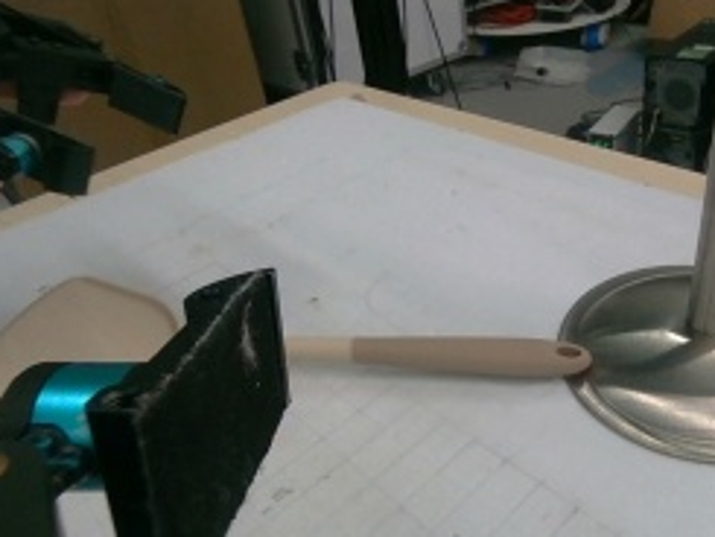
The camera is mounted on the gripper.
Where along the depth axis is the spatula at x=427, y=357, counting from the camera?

roughly 32.5 centimetres

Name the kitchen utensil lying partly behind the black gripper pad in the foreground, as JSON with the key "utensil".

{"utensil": "spatula"}

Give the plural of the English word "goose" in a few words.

The plural is "geese".

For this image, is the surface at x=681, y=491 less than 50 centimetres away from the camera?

yes

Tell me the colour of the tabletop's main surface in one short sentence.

The tabletop's main surface is white.

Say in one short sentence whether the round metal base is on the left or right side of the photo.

The round metal base is on the right side of the photo.

